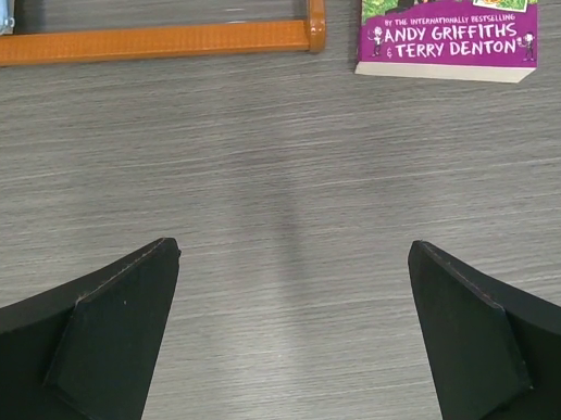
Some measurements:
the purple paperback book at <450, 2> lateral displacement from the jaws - 11cm to the right
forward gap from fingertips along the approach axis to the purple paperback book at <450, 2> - 23cm
